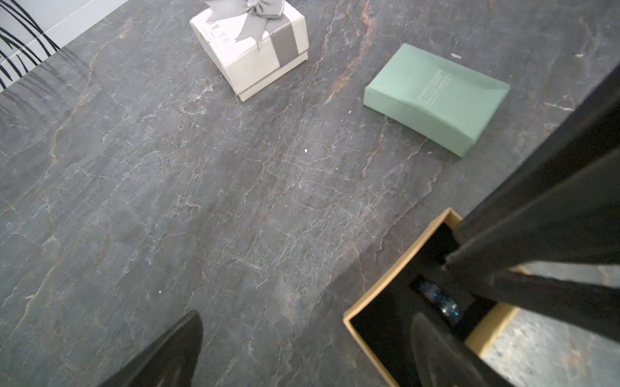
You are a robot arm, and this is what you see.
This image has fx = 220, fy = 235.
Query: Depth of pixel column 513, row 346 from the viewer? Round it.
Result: approx. 11 centimetres
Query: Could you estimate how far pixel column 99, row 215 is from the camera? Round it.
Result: approx. 18 centimetres
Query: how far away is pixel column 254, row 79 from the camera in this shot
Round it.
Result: approx. 19 centimetres
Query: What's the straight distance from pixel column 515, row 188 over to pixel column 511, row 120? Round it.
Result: approx. 11 centimetres
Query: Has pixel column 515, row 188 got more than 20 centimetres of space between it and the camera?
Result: no
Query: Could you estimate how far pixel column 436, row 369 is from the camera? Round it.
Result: approx. 8 centimetres
